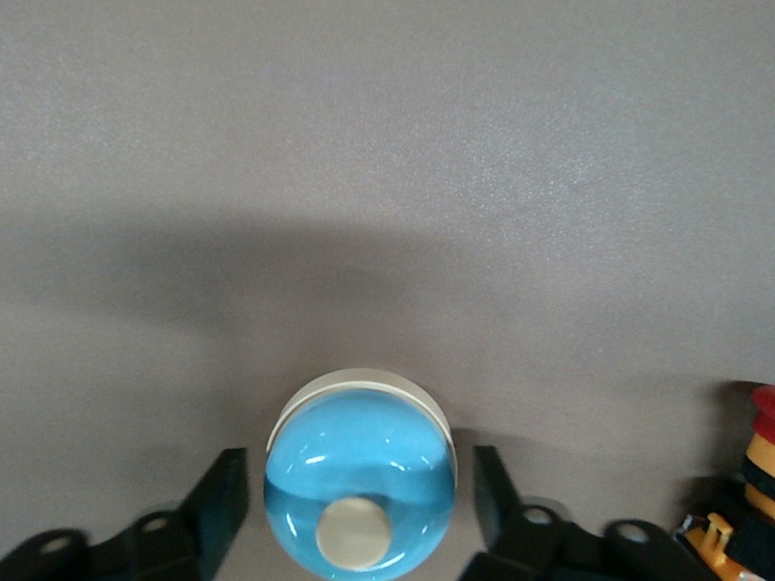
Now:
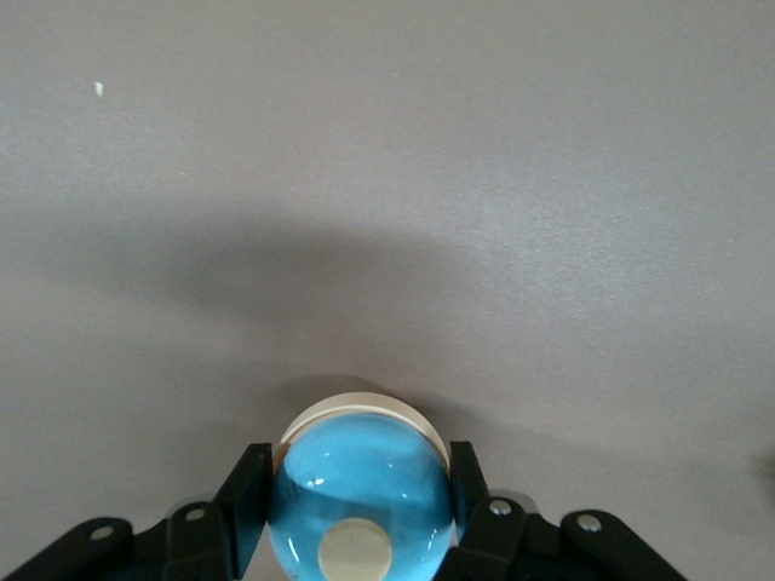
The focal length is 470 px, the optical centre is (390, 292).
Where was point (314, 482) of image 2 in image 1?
moved
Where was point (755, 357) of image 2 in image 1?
out of view
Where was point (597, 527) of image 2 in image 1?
on the gripper
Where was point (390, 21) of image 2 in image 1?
out of view
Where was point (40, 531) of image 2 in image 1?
[18, 242]
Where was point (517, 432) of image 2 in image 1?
[633, 61]
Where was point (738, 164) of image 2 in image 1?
out of view
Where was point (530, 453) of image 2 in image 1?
[650, 88]
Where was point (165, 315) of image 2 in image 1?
out of view
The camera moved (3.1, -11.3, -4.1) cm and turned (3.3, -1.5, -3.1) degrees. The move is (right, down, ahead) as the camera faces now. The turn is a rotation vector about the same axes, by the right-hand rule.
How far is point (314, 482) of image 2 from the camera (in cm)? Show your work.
Same point in image 1: it moved, so can't triangulate
Depth ≈ 13.2 cm
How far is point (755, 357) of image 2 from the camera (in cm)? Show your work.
Same point in image 1: out of view, so can't triangulate
Depth ≈ 17.8 cm
